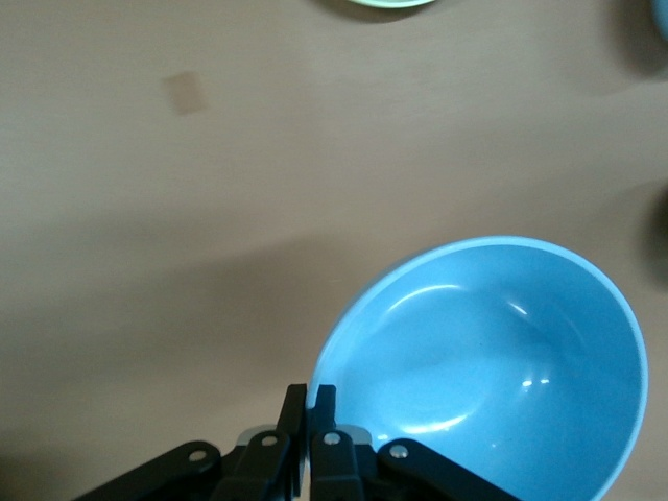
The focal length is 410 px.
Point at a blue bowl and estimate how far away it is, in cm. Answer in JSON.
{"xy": [493, 350], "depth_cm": 17.9}
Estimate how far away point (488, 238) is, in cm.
13.0
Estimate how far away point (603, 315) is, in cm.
14.5
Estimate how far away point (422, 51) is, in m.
0.339
